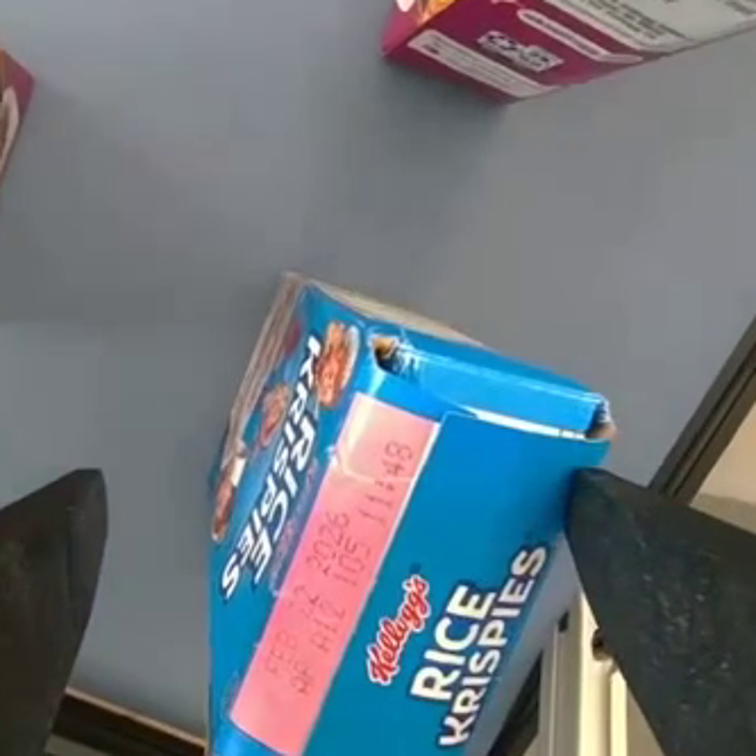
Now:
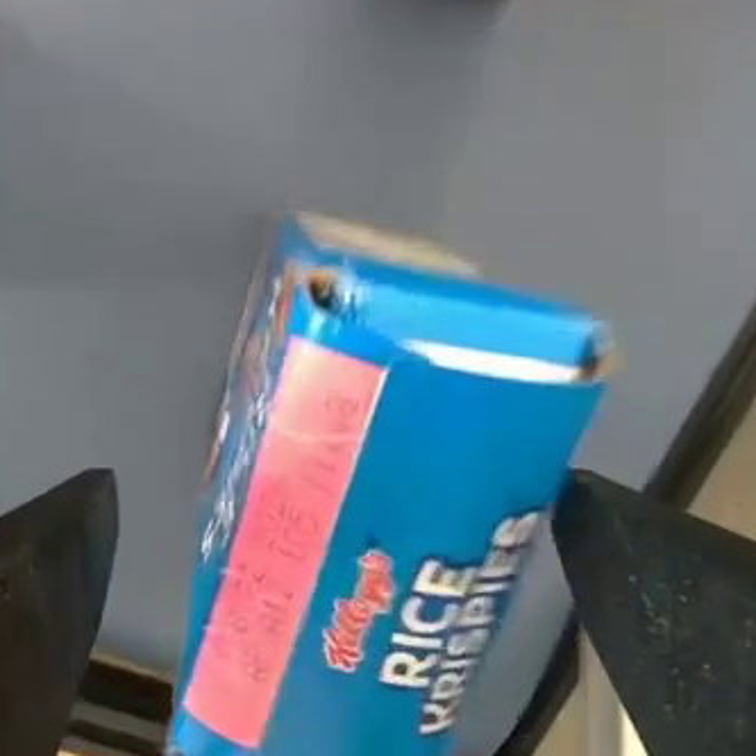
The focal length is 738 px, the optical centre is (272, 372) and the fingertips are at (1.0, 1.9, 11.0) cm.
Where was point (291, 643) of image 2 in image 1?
[339, 658]
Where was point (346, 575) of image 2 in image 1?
[392, 597]
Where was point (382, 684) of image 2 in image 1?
[413, 696]
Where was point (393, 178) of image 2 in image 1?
[391, 253]
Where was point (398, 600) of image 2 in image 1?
[432, 620]
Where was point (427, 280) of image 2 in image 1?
[467, 351]
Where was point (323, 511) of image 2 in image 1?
[377, 541]
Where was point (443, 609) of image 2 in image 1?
[468, 629]
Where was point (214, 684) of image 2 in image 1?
[261, 697]
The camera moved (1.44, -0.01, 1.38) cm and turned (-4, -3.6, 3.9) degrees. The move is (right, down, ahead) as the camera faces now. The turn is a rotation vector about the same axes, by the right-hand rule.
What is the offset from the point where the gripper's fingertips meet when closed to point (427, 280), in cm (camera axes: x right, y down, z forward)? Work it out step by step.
In image 1: (467, 351)
Lens distortion: small
Without the rotation = (467, 351) rotated by (4, 3.6, -3.9) degrees = (515, 283)
Shift in x = 515 - 427 = 88 px
Pixels from centre = 515 - 272 = 243 px
Depth = (focal length * move right - pixels from centre * move ahead) / shift = (738 * 1.44 - 243 * 1.38) / 88 = (1062.72 - 335.34) / 88 = 727.38 / 88 = 8.3 cm
Right of the camera = (x - centre x) * depth / focal length = (427 - 272) * 8.3 / 738 = 1.7 cm
Down from the camera = (y - centre y) * depth / focal length = (280 - 372) * 8.3 / 738 = -1.0 cm
Offset = (right, down, depth) - fingertips = (1.7, -1.0, 8.3) - (1.0, 1.9, 11.0) = (0.7, -2.9, -2.7) cm
Between the fingers? no
